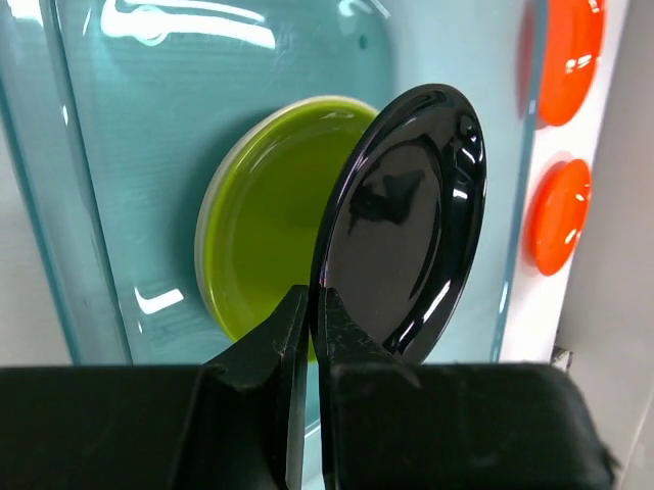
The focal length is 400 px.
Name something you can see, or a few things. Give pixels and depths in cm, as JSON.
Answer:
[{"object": "lime green plate", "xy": [261, 226], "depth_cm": 20.3}]

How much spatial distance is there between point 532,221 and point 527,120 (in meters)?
0.126

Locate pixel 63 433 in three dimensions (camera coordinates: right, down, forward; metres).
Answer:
(-0.021, 0.014, 0.031)

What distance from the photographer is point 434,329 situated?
0.221m

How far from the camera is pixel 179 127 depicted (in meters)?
0.183

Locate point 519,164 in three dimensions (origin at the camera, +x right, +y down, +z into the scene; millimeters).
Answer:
(199, -90, 416)

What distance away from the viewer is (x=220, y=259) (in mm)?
188

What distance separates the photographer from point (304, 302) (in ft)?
0.411

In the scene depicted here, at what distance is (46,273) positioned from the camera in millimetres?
165

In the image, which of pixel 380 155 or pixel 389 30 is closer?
pixel 380 155

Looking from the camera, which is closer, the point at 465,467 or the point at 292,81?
the point at 465,467

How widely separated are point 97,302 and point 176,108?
0.313 ft

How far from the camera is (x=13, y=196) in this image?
0.151 m

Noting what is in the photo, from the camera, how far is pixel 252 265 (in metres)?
0.205

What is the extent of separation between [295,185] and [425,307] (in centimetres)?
9.6

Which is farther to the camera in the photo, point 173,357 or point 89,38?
point 173,357

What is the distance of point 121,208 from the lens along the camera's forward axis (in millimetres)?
176

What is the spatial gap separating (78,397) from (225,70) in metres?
0.188
